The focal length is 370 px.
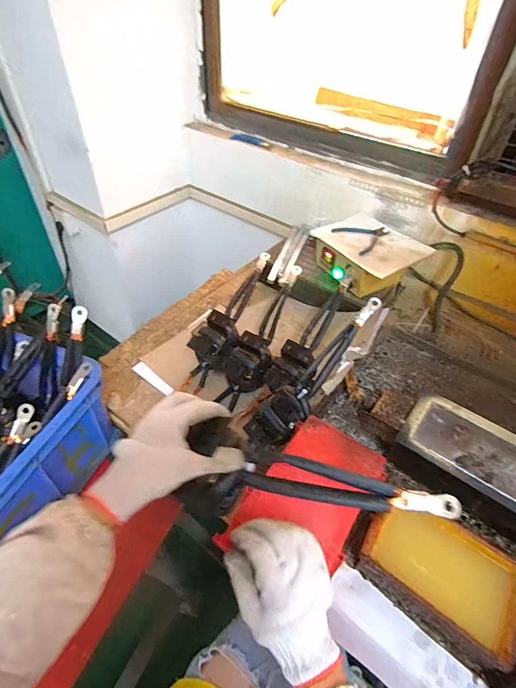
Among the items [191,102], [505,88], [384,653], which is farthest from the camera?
[191,102]

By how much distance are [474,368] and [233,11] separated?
1.149 m

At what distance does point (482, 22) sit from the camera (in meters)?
0.748

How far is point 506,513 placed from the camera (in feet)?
1.845

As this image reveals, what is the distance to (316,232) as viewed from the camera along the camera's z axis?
3.172 feet

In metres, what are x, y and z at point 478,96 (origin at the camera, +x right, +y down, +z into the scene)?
(0.469, -0.526, 0.789)

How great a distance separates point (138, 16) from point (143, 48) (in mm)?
68

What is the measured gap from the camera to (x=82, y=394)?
62.0 centimetres

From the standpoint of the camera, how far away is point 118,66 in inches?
40.45

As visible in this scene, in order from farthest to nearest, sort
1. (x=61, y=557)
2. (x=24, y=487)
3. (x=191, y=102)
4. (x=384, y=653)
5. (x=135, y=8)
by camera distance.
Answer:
(x=191, y=102), (x=135, y=8), (x=24, y=487), (x=384, y=653), (x=61, y=557)

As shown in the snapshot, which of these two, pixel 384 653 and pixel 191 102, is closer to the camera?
pixel 384 653

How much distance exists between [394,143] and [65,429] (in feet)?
3.294

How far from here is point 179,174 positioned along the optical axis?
1332mm

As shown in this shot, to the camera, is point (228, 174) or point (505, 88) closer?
point (505, 88)

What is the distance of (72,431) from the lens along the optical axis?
625mm

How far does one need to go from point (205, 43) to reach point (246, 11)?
0.162 metres

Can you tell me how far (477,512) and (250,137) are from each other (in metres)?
1.119

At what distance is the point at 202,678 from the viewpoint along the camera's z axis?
0.476 meters

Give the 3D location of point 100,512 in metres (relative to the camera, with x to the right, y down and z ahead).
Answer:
(-0.143, 0.152, 0.336)

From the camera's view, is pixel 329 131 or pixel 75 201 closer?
pixel 329 131

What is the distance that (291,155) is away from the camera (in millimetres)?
1110

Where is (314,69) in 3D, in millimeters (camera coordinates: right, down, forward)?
(152, -741, 1003)

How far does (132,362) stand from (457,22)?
0.997 m
